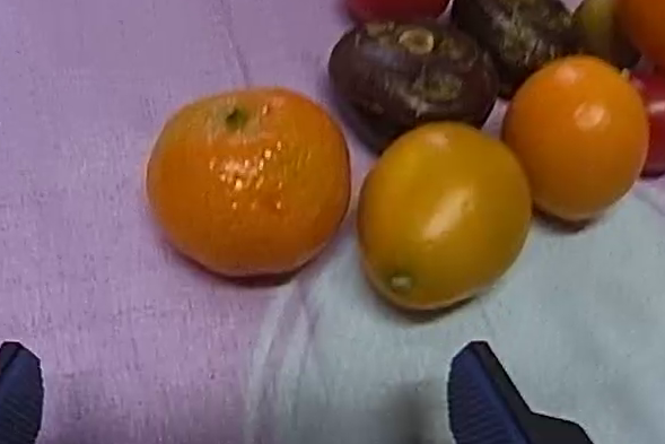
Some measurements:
Question: Going by the photo, to move the yellow-orange fruit at (x=440, y=214) to where the mandarin is, would you go right or left?
Answer: left

Question: From what you can see, is the mandarin narrow enough to fit between fingers opened to 2 cm?
Answer: no

